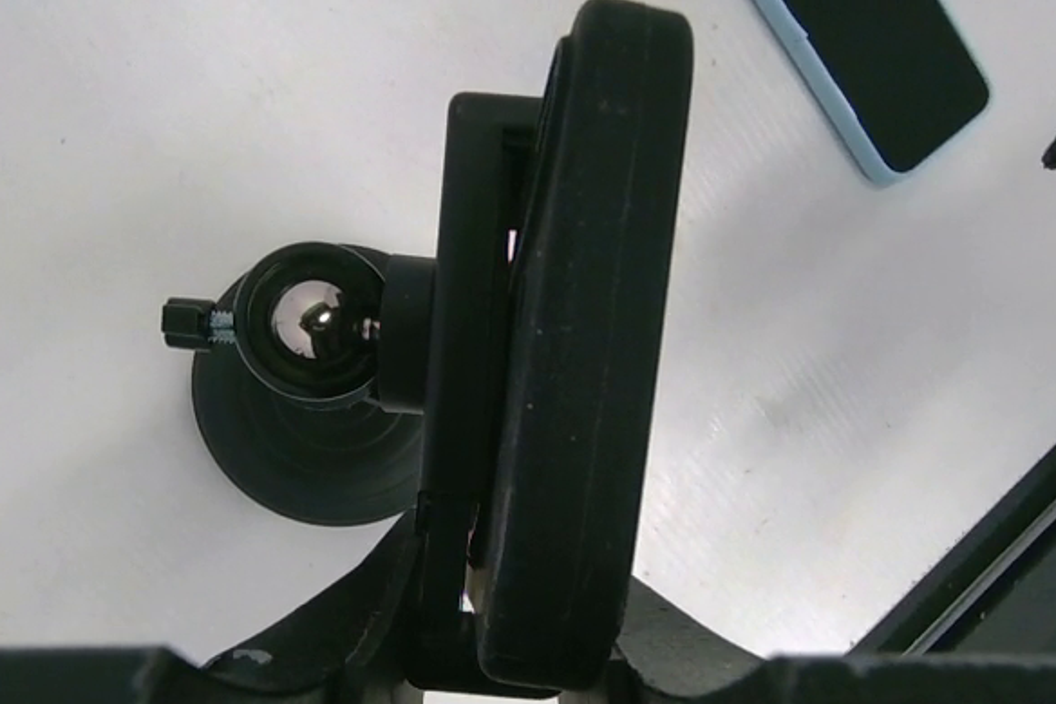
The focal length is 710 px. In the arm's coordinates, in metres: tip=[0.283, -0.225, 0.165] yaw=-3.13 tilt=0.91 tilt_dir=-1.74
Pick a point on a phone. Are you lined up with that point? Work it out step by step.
Phone: at (892, 76)
Spot straight below the gripper: (417, 486)
Error right in the picture ≈ 0.218 m
Error up in the picture ≈ 0.186 m
Picture right, in the arm's axes = (cos(yaw), sin(yaw)) = (cos(-3.13), sin(-3.13)) = (-1.000, -0.012)
Picture up, in the arm's axes = (-sin(yaw), cos(yaw)) = (0.012, -1.000)
Move = error right × picture right + error up × picture up = 0.218 × (-1.000, -0.012) + 0.186 × (0.012, -1.000) = (-0.216, -0.189) m
Goal = tip + move = (0.283, -0.225) + (-0.216, -0.189) = (0.067, -0.414) m
Length of the move = √((-0.216)² + (-0.189)²) = 0.287 m
Lined up (within 0.02 m)? 0.287 ≥ 0.02, so no
